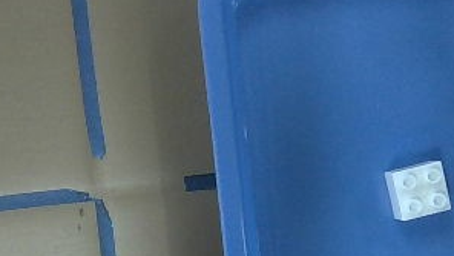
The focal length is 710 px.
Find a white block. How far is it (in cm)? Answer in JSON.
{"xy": [416, 187], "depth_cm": 45.7}
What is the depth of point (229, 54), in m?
0.456
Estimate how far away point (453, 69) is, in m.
0.468
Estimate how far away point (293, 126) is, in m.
0.472
